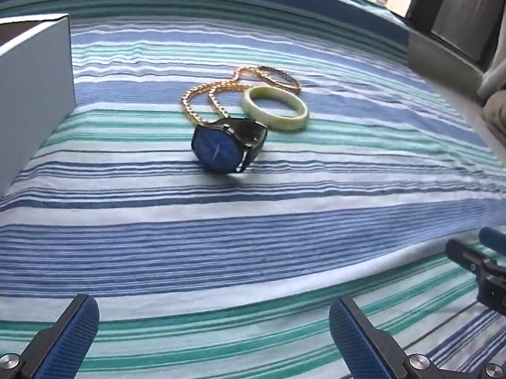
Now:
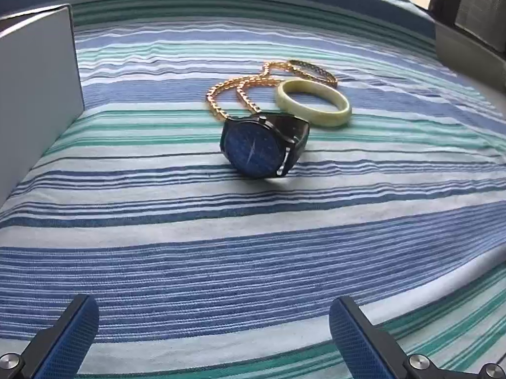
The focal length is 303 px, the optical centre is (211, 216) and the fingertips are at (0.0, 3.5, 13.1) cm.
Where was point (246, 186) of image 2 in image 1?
[211, 179]
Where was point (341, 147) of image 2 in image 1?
[295, 148]
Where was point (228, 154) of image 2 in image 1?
[197, 153]
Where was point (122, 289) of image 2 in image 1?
[111, 257]
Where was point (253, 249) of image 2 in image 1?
[214, 229]
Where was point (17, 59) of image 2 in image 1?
[24, 65]
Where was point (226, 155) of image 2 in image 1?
[196, 153]
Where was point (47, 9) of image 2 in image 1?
[47, 16]
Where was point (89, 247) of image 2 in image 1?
[84, 225]
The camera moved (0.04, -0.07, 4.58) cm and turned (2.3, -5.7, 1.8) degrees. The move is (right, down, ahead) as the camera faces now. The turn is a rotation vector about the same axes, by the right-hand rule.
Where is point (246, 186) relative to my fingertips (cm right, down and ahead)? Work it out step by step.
Match in image 1: (211, 179)
Lens distortion: small
With the camera's turn undone = (211, 179) rotated by (-2.3, 5.7, -1.8) degrees = (240, 191)
Shift in x = 240 − 246 = -6 px, too small to triangulate
Estimated depth ≈ 18.8 cm
Right of the camera = (x − centre x) × depth ÷ focal length = (246 − 211) × 18.8 ÷ 303 = 2.2 cm
Down from the camera = (y − centre y) × depth ÷ focal length = (186 − 216) × 18.8 ÷ 303 = -1.9 cm
From the fingertips = (right, down, depth) − fingertips = (2.2, -1.9, 18.8) − (0.0, 3.5, 13.1) = (2.2, -5.4, 5.7) cm
If I closed now, would that point be between the fingertips? no
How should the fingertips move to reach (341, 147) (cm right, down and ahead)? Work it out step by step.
Match in image 1: (295, 148)
Lens distortion: too large to triangulate
Estimated depth ≈ 22.6 cm
Right of the camera ≈ 10.6 cm
Down from the camera ≈ -5.6 cm
From the fingertips = (right, down, depth) − fingertips = (10.6, -5.6, 22.6) − (0.0, 3.5, 13.1) = (10.6, -9.1, 9.5) cm
If I closed now, would that point be between the fingertips? no
